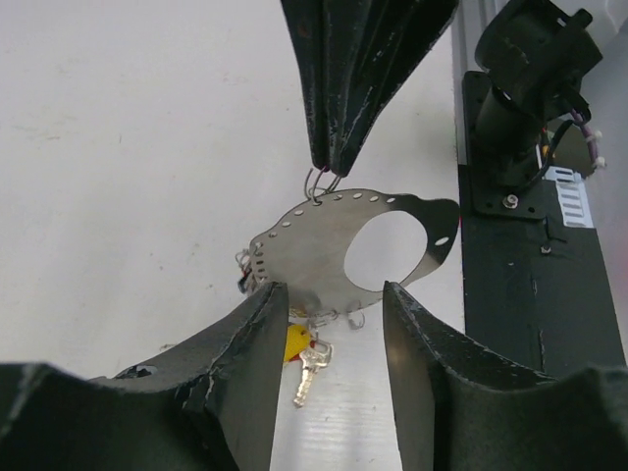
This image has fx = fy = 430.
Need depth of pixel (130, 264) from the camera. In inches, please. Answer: About 14.8 inches.
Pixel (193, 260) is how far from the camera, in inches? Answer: About 14.8 inches.
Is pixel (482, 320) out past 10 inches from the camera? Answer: Yes.
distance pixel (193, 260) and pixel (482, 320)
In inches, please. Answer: About 9.9 inches.
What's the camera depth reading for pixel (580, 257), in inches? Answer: About 14.5 inches.
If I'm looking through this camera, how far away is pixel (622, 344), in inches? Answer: About 13.0 inches.
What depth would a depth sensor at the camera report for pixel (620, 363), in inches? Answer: About 12.7 inches.
